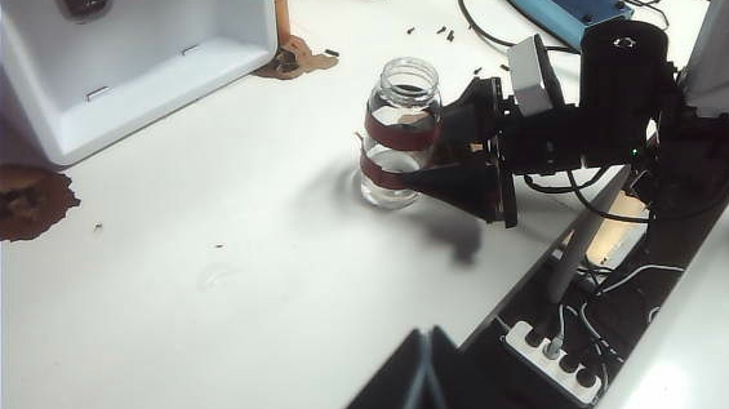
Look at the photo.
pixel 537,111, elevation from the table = 0.119 metres.
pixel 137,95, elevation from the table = 0.024 metres.
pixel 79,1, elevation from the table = 0.131 metres.
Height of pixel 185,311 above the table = 0.000 metres.
